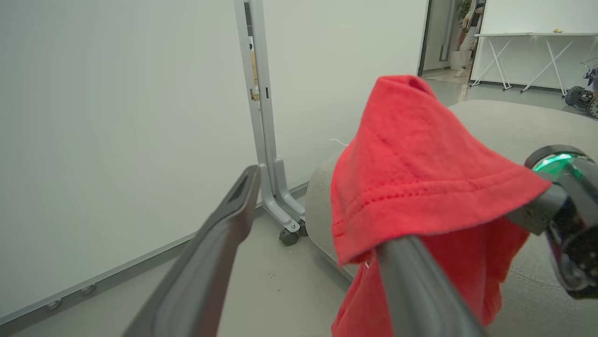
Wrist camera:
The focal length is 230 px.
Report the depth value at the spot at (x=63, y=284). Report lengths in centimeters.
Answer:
roughly 56.4 cm
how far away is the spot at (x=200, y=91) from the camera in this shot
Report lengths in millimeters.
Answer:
roughly 633 mm
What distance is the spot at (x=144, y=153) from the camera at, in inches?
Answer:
roughly 23.4 in
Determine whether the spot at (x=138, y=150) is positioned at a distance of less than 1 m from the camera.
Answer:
yep
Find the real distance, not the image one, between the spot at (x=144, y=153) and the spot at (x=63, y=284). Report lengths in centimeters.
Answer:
roughly 41.1 cm
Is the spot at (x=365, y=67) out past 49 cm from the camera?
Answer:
yep
